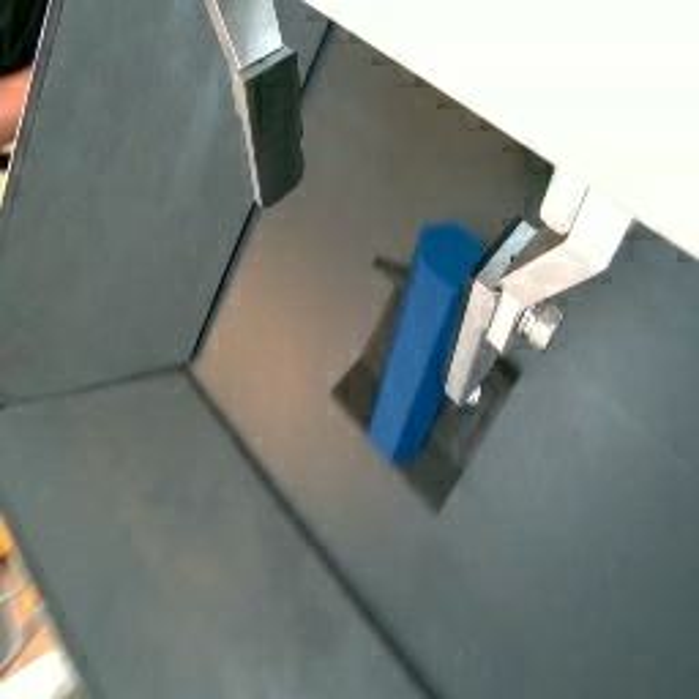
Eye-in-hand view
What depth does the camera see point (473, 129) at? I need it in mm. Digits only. 356
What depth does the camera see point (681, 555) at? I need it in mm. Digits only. 302
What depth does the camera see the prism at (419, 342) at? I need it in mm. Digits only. 274
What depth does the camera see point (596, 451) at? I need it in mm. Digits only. 323
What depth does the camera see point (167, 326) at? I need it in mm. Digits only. 481
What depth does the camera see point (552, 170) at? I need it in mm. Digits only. 330
